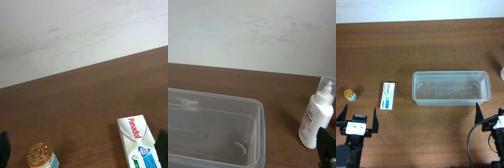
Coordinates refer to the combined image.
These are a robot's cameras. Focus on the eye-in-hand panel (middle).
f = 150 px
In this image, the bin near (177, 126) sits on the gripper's left.
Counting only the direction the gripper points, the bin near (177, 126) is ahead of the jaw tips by 0.181 metres.
